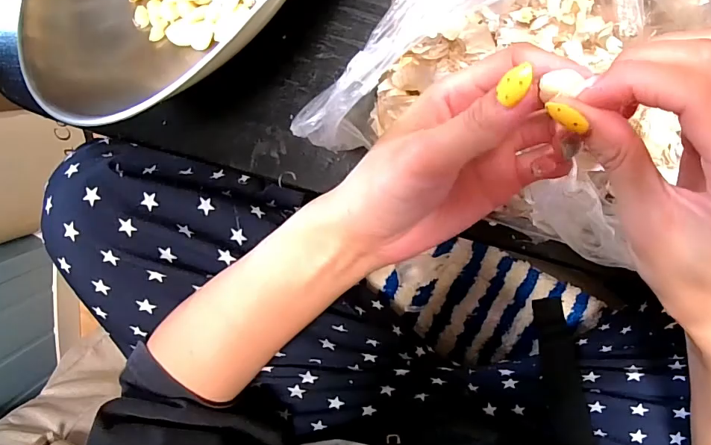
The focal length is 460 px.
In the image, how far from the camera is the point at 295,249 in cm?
22.4

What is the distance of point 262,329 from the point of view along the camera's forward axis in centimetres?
24.8

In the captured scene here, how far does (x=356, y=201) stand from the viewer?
196 mm

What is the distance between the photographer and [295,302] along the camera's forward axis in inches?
9.44

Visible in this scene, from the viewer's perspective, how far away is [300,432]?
1.151ft

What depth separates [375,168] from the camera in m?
0.19

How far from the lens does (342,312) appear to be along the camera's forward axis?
0.38m

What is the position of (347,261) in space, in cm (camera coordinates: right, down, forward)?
(-0.4, 1.9, 22.2)

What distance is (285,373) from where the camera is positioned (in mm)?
357

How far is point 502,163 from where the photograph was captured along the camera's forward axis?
0.20 metres

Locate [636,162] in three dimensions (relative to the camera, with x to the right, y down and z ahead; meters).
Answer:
(0.089, -0.023, 0.129)
